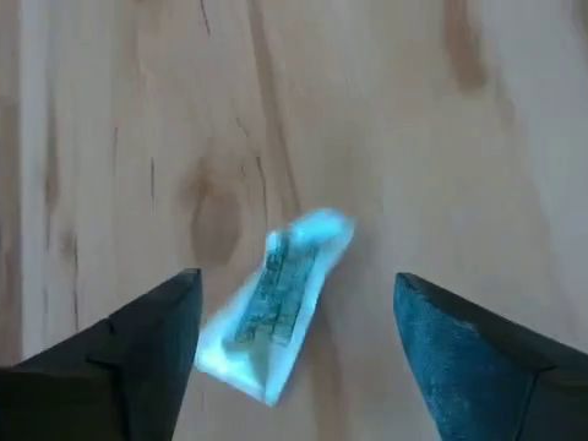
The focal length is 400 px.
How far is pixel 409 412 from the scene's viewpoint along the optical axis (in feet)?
0.422

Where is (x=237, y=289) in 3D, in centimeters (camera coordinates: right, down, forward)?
(-1.9, 2.4, 13.4)

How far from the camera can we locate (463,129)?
15.8cm

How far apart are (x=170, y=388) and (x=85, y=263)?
0.071m

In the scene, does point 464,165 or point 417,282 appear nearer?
point 417,282

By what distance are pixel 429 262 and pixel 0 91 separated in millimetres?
172

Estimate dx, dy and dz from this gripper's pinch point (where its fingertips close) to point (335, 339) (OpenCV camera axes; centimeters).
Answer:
(1.0, 1.9, 2.3)

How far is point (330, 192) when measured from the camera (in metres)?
0.146

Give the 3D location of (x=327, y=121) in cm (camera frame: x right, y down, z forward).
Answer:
(1.3, -3.8, 15.3)

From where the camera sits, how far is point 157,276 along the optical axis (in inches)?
5.20

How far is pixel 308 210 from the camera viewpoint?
0.471 ft

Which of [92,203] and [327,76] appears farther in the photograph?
[327,76]

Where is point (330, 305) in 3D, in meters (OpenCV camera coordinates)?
(0.012, 0.029, 0.135)

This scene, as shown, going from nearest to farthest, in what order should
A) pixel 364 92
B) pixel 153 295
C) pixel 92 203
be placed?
pixel 153 295 → pixel 92 203 → pixel 364 92

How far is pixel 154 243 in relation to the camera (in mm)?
135

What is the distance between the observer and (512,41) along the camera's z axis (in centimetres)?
17.1

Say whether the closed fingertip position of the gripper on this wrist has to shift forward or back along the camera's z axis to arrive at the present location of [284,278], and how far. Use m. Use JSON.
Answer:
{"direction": "forward", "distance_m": 0.022}

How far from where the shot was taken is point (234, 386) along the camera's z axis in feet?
0.412

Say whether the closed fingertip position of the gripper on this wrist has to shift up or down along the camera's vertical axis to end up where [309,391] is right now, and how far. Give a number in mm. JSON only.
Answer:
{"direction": "down", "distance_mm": 35}

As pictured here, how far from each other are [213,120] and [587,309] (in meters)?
0.150

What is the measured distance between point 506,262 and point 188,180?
0.386 feet

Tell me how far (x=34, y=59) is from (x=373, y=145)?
5.36 inches

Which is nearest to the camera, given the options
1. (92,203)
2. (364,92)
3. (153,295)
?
(153,295)

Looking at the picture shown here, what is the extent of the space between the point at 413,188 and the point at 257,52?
0.081m

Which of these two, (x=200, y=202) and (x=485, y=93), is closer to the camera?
(x=200, y=202)

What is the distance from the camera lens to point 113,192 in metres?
0.138

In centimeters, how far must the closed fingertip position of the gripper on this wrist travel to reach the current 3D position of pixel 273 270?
2.5
